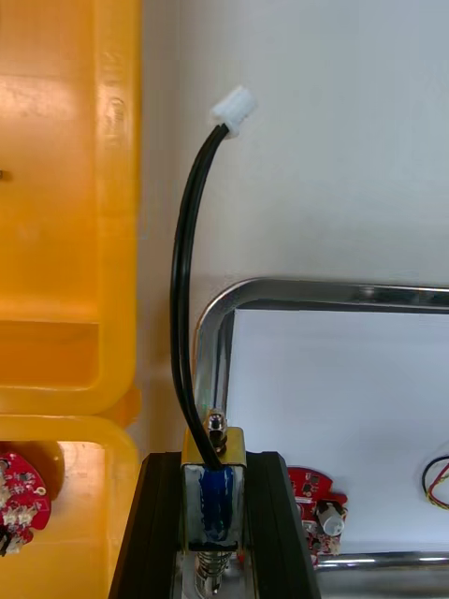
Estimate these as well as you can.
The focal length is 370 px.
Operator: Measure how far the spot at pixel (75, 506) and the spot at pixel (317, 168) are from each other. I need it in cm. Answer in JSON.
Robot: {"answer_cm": 28.3}
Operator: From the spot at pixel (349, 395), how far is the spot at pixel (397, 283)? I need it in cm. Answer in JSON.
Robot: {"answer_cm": 8.4}
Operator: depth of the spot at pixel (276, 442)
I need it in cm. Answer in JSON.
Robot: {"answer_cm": 26.2}
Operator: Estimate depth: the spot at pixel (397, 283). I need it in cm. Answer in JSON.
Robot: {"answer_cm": 23.9}
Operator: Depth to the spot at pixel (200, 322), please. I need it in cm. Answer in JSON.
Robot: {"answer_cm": 20.4}
